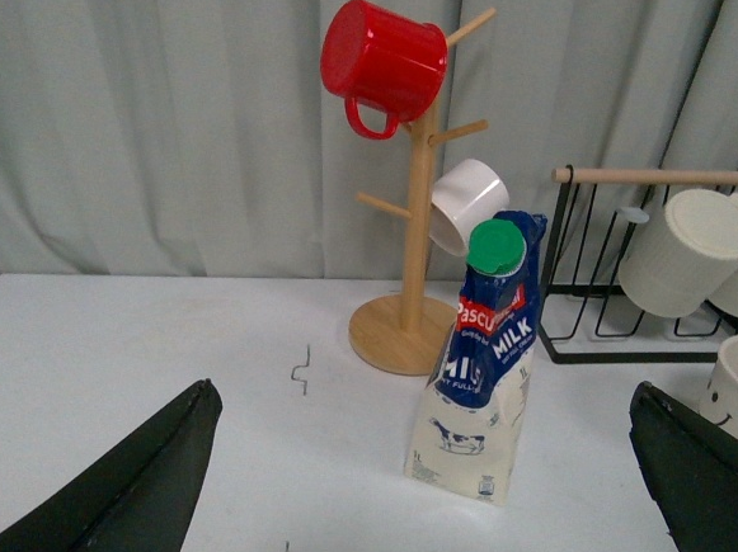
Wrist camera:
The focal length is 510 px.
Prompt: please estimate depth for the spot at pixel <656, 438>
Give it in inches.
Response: 3.6 inches.

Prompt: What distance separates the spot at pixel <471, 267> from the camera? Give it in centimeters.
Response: 28.3 centimeters.

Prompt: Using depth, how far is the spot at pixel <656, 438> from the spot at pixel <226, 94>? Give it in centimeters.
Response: 47.4 centimeters.

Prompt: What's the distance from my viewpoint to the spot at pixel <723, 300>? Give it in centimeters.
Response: 47.2 centimeters.

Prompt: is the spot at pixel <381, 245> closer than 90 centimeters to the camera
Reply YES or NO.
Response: YES.

